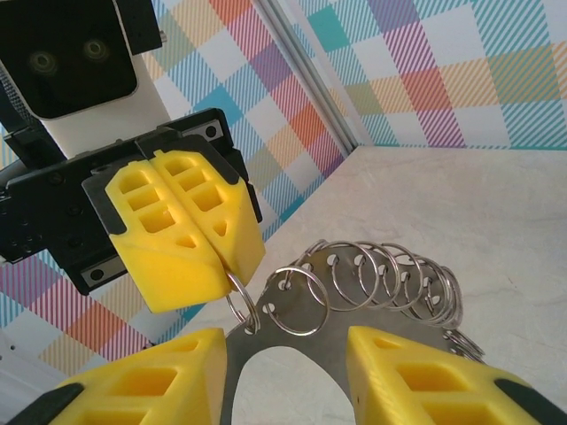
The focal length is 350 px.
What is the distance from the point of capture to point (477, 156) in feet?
2.10

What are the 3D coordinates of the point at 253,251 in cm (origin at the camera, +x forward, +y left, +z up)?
(12.1, 0.9, -1.3)

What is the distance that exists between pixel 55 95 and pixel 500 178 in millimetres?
632

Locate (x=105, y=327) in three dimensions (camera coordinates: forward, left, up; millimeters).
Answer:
(754, 379, -248)

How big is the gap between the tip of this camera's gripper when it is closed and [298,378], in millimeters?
466

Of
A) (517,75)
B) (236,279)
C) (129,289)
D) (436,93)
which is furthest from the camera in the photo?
(129,289)

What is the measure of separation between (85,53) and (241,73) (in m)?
0.73

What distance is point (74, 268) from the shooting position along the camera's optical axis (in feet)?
0.53

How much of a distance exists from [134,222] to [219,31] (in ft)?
2.54

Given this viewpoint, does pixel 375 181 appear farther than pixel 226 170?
Yes

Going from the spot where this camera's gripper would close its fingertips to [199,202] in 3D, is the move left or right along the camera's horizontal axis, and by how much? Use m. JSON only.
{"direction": "left", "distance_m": 0.030}

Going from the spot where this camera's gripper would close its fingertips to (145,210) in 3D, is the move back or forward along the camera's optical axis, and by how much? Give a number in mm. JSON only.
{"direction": "forward", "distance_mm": 25}

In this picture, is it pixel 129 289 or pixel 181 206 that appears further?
pixel 129 289

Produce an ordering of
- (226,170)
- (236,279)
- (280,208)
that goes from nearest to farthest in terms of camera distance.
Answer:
1. (236,279)
2. (226,170)
3. (280,208)

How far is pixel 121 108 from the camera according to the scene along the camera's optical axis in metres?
0.15

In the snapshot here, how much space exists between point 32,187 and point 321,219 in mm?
672

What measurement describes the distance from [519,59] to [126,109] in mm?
585

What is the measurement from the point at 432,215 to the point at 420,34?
0.31m

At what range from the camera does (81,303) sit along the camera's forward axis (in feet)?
2.37

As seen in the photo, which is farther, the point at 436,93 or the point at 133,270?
the point at 436,93

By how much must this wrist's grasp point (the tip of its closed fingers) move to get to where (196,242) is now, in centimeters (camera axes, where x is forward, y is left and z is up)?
(1.6, 2.8, 2.6)

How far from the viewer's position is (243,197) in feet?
0.41

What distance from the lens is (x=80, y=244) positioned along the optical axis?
15.6cm

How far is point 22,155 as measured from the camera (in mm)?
209

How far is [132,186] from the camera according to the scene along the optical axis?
0.13 meters

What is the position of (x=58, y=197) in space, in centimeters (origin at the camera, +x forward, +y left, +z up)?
(14.3, 9.1, 0.7)

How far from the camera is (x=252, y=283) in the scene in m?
0.75
